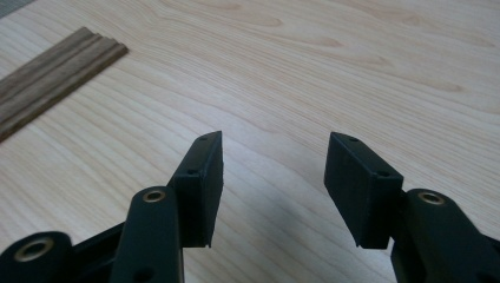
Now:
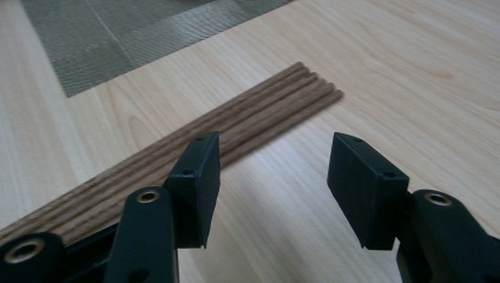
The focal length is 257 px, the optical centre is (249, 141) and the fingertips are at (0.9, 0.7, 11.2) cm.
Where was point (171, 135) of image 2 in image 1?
out of view
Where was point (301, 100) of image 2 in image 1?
[79, 62]
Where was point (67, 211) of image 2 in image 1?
out of view
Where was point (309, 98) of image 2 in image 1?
[87, 58]
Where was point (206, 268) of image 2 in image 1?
out of view
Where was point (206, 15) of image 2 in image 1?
out of view
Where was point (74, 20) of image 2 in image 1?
out of view
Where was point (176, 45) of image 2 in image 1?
out of view
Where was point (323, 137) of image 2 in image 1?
[109, 93]
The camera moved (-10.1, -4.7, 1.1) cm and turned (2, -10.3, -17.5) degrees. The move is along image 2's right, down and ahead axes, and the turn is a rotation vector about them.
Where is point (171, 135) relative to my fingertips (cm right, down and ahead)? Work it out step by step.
In image 1: out of view, so can't triangulate
Depth by eye ≈ 16.9 cm
Right of the camera = (x - centre x) · depth / focal length = (171 - 249) · 16.9 / 257 = -5.1 cm
Down from the camera = (y - centre y) · depth / focal length = (135 - 141) · 16.9 / 257 = -0.4 cm
Offset = (right, down, depth) - fingertips = (-5.1, -0.4, 16.9) - (0.9, 0.7, 11.2) = (-6.0, -1.1, 5.7) cm
Between the fingers? no
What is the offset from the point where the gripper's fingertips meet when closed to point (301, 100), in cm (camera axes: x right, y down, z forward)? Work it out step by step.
In image 1: (79, 62)
Lens distortion: small
Corrected for the turn = (79, 62) rotated by (-2, 10.3, 17.5) degrees = (166, 42)
Shift in x = 166 - 301 = -135 px
Pixels from centre = 166 - 249 = -83 px
Depth = (focal length · move right - pixels from centre · move ahead) / shift = (257 · (-10.1) - (-83) · 1.1) / (-135) = (-2595.7 - (-91.3)) / (-135) = -2504.4 / (-135) = 18.6 cm
Right of the camera = (x - centre x) · depth / focal length = (301 - 249) · 18.6 / 257 = 3.8 cm
Down from the camera = (y - centre y) · depth / focal length = (100 - 141) · 18.6 / 257 = -3.0 cm
Offset = (right, down, depth) - fingertips = (3.8, -3.0, 18.6) - (0.9, 0.7, 11.2) = (2.9, -3.7, 7.4) cm
Between the fingers? no
